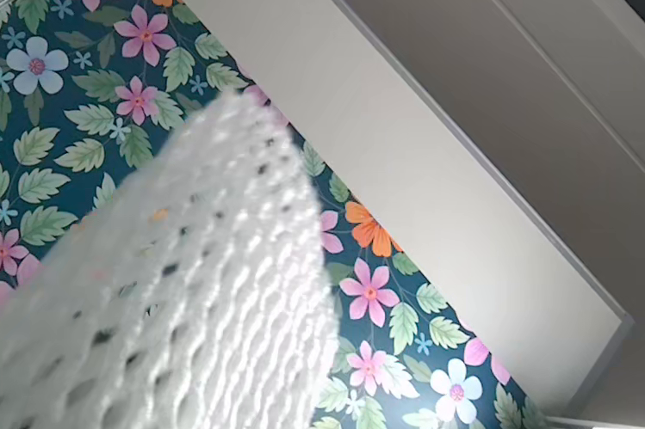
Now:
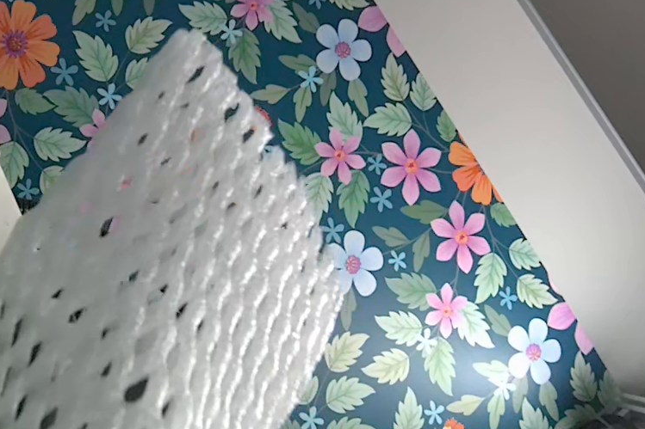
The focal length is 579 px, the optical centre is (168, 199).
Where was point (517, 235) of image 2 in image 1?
[421, 280]
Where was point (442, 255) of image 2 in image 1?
[355, 314]
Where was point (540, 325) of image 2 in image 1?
[458, 364]
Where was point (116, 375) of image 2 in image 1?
moved
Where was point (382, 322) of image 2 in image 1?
hidden
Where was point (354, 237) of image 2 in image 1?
hidden
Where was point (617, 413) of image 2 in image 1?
out of view
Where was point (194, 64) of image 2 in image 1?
moved
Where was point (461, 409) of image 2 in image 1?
out of view
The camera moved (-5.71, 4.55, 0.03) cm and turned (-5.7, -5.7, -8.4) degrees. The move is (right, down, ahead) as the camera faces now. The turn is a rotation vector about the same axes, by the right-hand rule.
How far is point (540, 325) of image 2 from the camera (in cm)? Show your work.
In image 1: (458, 364)
Lens distortion: small, but non-square pixels can throw off triangulation
Depth ≈ 89.1 cm
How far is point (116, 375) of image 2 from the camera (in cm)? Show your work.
In image 1: it moved, so can't triangulate
Depth ≈ 10.1 cm
